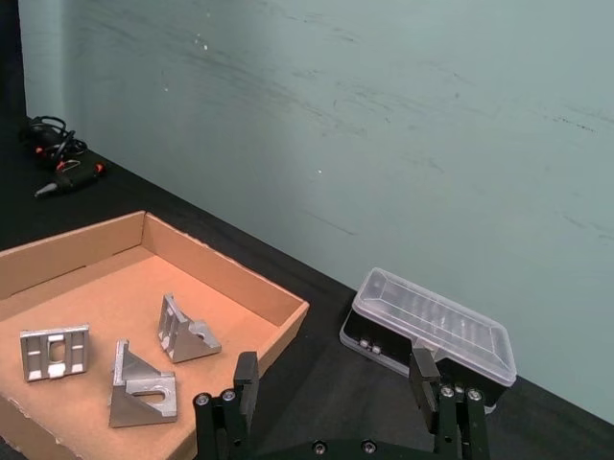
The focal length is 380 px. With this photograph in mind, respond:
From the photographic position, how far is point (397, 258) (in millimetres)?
703

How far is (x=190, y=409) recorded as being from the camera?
253mm

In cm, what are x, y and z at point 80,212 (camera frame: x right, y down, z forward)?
(-25.4, -2.1, 42.0)

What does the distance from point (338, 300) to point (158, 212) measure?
0.817ft

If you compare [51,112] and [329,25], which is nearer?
[329,25]

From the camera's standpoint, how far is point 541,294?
2.015 feet

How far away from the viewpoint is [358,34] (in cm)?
62.8

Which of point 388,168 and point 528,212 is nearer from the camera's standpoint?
point 528,212

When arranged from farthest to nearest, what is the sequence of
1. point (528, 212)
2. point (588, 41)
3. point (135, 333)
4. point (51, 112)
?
1. point (51, 112)
2. point (528, 212)
3. point (588, 41)
4. point (135, 333)

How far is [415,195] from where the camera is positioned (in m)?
0.658

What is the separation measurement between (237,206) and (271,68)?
291mm

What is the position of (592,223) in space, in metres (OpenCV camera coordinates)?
(0.427, -0.011, 0.558)

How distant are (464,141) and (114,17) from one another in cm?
79.2

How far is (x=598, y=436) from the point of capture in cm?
36.7

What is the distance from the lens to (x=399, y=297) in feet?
1.241

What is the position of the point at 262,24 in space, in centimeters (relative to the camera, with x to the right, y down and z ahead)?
(-8.1, -38.2, 69.3)

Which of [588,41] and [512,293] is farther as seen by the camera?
[512,293]

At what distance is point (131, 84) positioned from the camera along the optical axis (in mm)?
861

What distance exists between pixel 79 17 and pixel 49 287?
0.852 m

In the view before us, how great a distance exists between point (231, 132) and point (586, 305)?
0.704m

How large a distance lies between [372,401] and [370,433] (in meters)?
0.032

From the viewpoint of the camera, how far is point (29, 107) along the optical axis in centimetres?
90.9

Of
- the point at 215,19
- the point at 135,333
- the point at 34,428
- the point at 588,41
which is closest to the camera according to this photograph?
the point at 34,428
